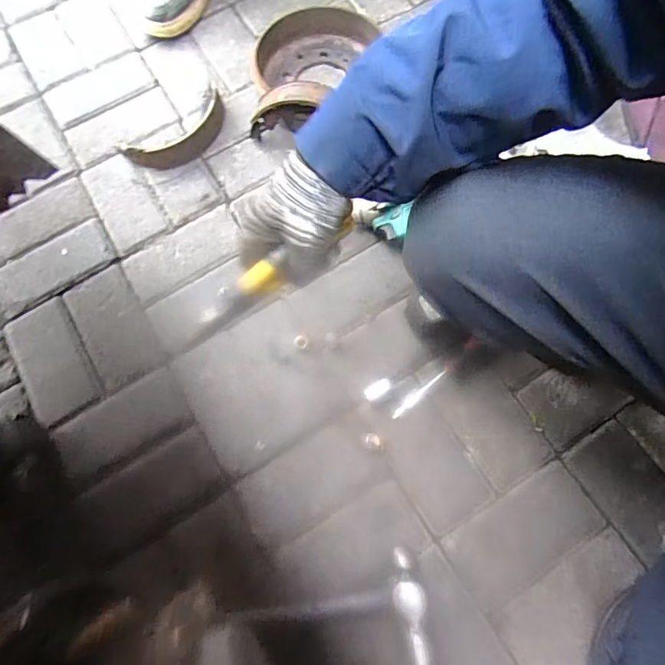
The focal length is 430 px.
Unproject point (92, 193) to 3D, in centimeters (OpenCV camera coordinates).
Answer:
(-41.9, -24.3, 75.1)

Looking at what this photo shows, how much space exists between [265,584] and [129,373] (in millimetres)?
350

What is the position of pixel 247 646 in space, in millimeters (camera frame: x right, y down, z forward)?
(-49, 180, 247)

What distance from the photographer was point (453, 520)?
562 mm

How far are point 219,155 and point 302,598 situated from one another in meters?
0.697

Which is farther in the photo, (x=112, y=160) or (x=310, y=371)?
(x=112, y=160)

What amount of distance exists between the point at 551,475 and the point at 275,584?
38.6cm

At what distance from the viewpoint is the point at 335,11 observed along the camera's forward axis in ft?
2.527

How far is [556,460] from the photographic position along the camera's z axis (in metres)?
0.584

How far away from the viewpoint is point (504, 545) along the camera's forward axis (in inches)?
21.49

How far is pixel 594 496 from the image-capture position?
564 millimetres

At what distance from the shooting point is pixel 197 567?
0.530 meters

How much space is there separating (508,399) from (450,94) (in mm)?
448

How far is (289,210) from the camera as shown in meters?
0.326

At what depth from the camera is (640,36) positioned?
229 mm

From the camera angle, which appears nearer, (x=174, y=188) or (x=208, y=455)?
(x=208, y=455)

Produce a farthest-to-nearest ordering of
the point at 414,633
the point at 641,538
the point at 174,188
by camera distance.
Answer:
the point at 174,188
the point at 641,538
the point at 414,633

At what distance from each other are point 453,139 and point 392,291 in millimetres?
366

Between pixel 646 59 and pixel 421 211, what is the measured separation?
0.525 ft

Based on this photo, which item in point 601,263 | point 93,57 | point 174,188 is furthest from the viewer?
point 93,57

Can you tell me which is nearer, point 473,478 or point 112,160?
point 473,478

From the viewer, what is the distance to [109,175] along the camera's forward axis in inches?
29.99

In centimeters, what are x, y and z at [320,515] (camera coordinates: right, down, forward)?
(-1.6, 24.3, 57.2)
